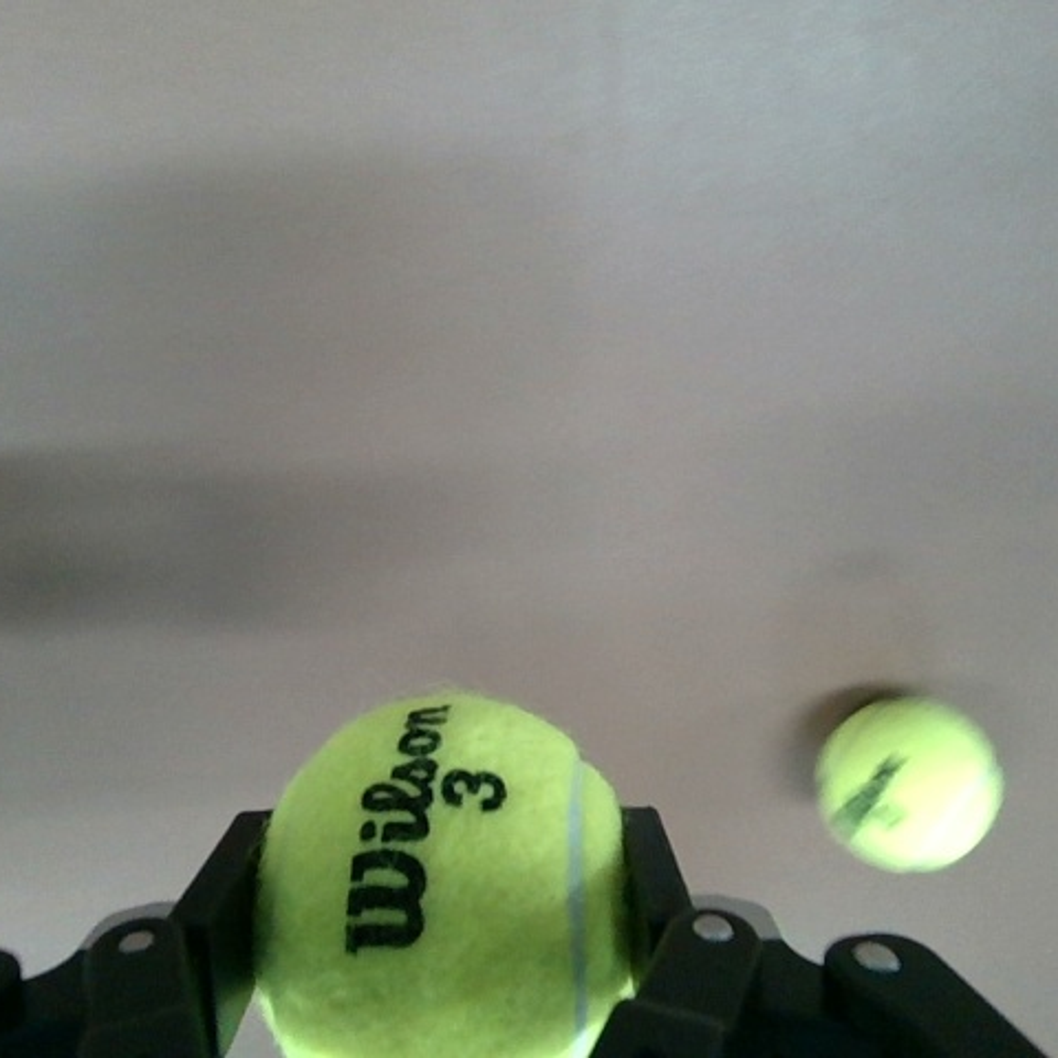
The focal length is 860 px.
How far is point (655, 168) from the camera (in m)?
0.288
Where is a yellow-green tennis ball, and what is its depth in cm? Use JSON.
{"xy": [907, 772], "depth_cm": 34.0}
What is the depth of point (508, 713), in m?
0.147
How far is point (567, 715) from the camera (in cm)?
38.1
